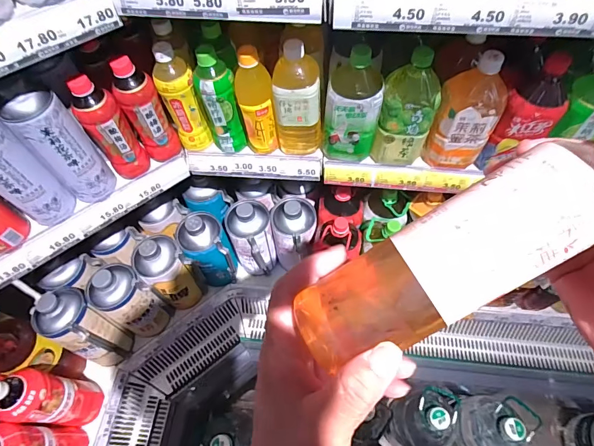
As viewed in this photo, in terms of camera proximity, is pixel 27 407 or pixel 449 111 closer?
pixel 449 111

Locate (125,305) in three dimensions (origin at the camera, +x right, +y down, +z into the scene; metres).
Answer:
(-0.366, 0.175, 0.806)

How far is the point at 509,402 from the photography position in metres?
0.939

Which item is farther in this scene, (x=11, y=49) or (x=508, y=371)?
(x=508, y=371)

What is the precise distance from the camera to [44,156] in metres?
0.575

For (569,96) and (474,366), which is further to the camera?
(474,366)

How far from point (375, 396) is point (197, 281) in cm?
80.8

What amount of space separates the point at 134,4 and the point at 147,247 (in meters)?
0.482

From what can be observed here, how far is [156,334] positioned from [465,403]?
81.1 cm

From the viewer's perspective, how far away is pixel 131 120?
640 millimetres

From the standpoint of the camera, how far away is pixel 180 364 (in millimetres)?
1002

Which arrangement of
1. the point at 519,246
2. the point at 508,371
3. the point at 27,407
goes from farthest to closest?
the point at 508,371
the point at 27,407
the point at 519,246

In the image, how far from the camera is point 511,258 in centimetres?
19.7

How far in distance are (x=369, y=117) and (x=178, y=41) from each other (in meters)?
0.342

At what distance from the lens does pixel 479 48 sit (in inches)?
23.39

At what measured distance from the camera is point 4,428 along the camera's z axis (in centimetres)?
69.1

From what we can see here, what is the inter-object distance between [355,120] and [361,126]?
0.054ft

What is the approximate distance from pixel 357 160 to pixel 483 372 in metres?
0.678

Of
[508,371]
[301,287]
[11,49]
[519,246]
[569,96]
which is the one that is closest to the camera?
[519,246]

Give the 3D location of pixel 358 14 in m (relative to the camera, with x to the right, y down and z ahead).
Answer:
(0.074, -0.251, 0.454)

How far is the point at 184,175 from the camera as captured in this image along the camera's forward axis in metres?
0.757

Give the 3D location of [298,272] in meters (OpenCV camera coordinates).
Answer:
(0.001, 0.032, 0.246)

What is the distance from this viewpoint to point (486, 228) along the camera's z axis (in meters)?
0.198
